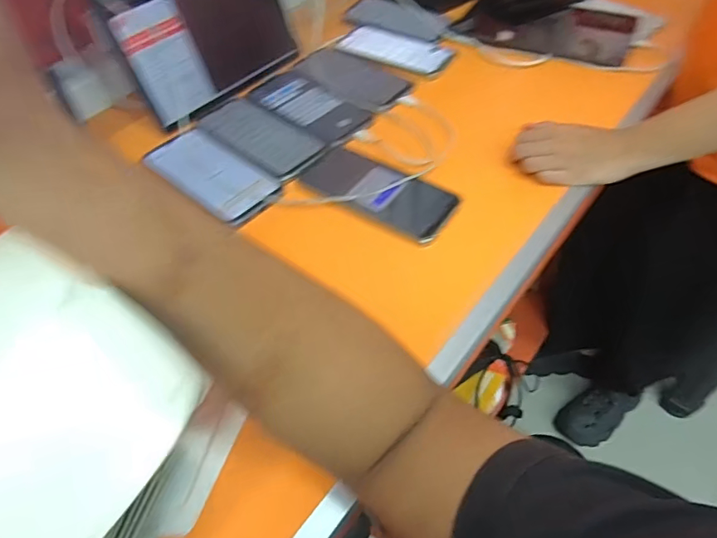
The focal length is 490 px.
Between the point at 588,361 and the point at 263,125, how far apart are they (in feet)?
3.16

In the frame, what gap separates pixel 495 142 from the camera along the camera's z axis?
573mm

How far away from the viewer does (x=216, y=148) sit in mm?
581

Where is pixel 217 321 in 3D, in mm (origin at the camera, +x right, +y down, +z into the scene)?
(-61, 23, 214)

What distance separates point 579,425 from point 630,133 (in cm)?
86.7

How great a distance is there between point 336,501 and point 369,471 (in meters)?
0.07

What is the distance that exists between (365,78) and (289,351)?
518 mm

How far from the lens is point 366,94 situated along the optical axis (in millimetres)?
640

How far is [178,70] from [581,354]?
41.94 inches

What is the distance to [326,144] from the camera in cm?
58.0

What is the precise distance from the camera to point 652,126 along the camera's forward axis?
1.610 ft

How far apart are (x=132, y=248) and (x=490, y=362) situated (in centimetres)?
87.1

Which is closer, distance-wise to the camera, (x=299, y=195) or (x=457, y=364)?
(x=457, y=364)

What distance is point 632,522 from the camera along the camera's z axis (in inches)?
8.61

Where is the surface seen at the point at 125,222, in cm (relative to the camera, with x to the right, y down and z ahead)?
(-8.5, -1.7, 18.1)

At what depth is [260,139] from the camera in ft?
1.95

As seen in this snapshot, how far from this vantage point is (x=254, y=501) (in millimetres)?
339

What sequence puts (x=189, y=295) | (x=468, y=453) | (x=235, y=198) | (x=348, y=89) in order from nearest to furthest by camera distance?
1. (x=189, y=295)
2. (x=468, y=453)
3. (x=235, y=198)
4. (x=348, y=89)

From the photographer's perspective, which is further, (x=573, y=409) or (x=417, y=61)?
(x=573, y=409)

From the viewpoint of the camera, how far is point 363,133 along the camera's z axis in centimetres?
59.1

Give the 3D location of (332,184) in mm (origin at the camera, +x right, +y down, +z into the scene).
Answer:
(-28, -92, 534)

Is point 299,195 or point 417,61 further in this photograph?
point 417,61

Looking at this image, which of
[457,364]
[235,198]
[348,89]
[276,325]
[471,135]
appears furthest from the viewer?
[348,89]
